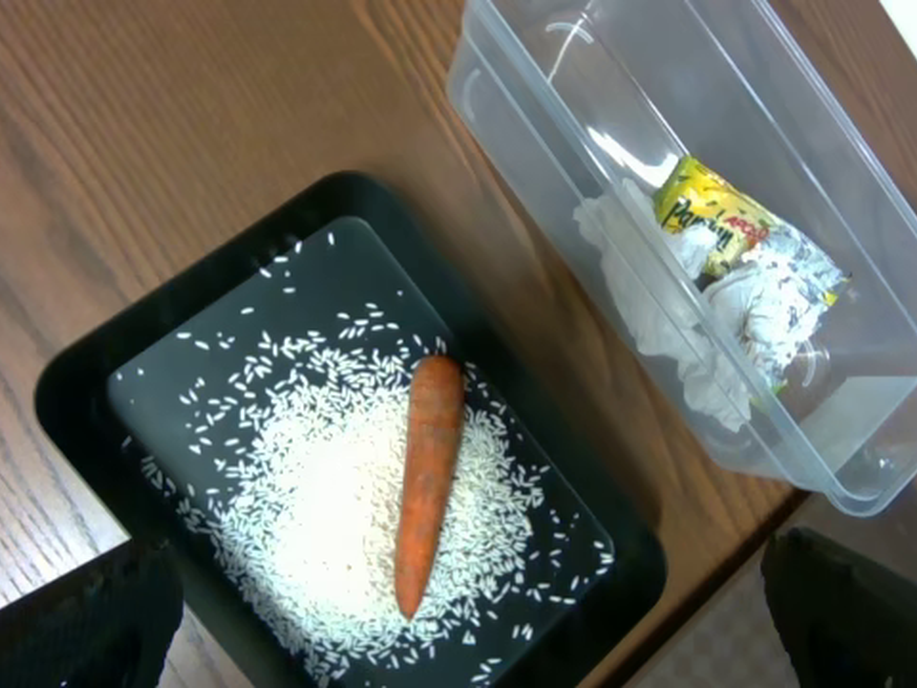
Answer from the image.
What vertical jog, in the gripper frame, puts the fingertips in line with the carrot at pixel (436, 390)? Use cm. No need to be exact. The up/down move of the end effector in its own frame that lines it up with the carrot at pixel (436, 390) is 8 cm down.
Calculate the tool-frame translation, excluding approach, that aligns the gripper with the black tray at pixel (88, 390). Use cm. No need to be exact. The in-plane displacement from the gripper axis to the black tray at pixel (88, 390) amounts to 18 cm left and 8 cm down.
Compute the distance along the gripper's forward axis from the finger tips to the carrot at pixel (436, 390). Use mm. Ignoring sideways offset, the carrot at pixel (436, 390) is ahead of the fingertips along the tool axis by 198 mm.
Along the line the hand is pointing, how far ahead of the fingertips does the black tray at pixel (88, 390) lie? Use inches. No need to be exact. In the gripper's forward direction, the gap from the tips to the black tray at pixel (88, 390) measures 7 in.
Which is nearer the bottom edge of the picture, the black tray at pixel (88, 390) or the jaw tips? The jaw tips are closer to the bottom edge than the black tray at pixel (88, 390).
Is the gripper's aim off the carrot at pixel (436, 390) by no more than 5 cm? no
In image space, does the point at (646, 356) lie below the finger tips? No.
